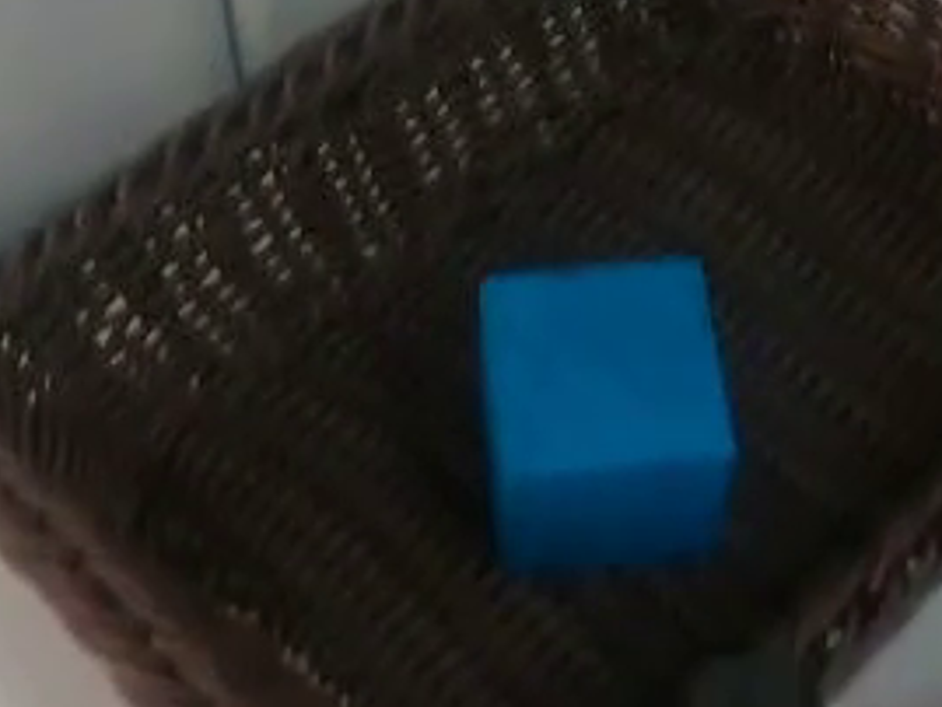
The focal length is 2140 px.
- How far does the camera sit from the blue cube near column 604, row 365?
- 45.4 cm
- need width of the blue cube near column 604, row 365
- 4.9 cm
